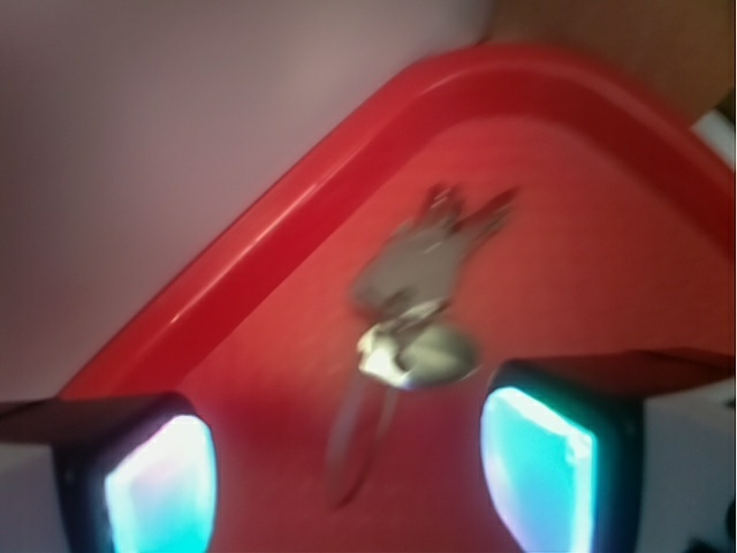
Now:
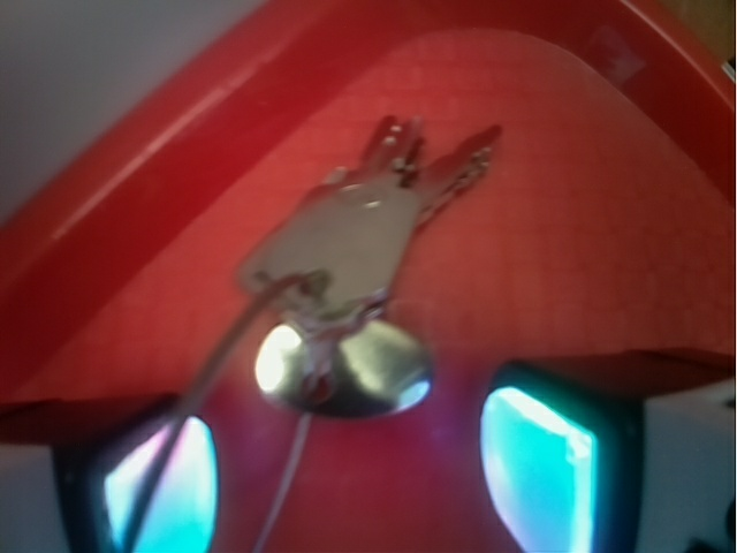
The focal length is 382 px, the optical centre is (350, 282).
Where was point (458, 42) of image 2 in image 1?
[484, 126]
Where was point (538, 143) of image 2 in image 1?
[546, 198]
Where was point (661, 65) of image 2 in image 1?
[641, 132]
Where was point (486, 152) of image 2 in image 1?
[508, 207]
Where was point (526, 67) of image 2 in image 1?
[536, 141]
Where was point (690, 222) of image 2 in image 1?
[672, 250]
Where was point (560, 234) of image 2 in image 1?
[566, 264]
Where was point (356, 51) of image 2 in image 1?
[410, 140]
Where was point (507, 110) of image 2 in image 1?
[522, 175]
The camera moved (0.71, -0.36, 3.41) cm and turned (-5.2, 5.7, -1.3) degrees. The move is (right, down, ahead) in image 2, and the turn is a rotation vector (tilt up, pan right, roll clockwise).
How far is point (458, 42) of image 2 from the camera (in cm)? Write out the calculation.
Match in image 1: (484, 126)
Lens distortion: too large to triangulate
Depth by eye ≈ 9.0 cm
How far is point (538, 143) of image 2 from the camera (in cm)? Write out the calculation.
Match in image 1: (546, 198)
Lens distortion: small
Corrected for the turn = (546, 198) rotated by (5.2, -5.7, 1.3) degrees = (506, 169)
Disparity in x = 506 - 538 = -32 px
Pixels from centre = 506 - 350 = 156 px
Depth = (focal length * move right - pixels from centre * move ahead) / disparity = (382 * 0.71 - 156 * 3.41) / (-32) = (271.22 - 531.96) / (-32) = -260.74 / (-32) = 8.1 cm
